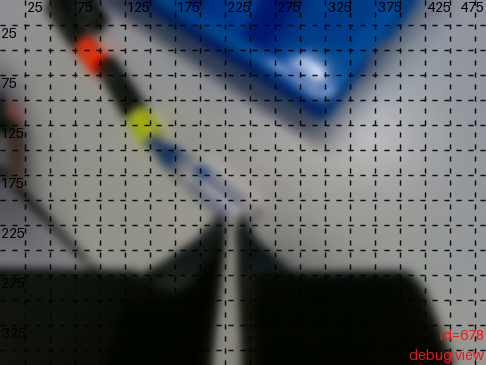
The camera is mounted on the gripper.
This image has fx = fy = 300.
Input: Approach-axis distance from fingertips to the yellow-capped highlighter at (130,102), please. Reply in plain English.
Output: 17.7 cm forward.
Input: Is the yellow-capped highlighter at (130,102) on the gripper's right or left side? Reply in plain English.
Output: Confirmed: left.
